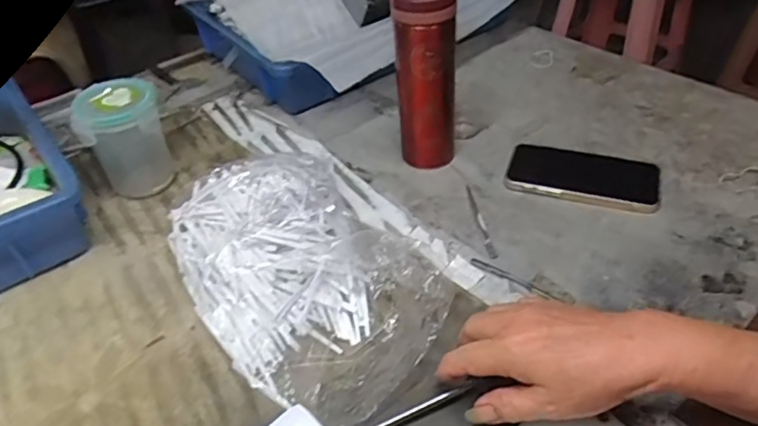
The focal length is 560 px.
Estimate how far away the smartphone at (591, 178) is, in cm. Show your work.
Opposite edges: (508, 163), (659, 190)
Physical span across the line of sight ≈ 15.6 cm
Apparent span = sqrt((659 - 508)^2 + (190 - 163)^2) = 153 px
Depth = focal length * physical span / apparent span = 560 * 15.6 / 153 = 57.1 cm
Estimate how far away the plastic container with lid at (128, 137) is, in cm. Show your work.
Opposite edges: (108, 80), (136, 198)
Physical span across the line of sight ≈ 12.6 cm
Apparent span = sqrt((136 - 108)^2 + (198 - 80)^2) = 121 px
Depth = focal length * physical span / apparent span = 560 * 12.6 / 121 = 58.3 cm
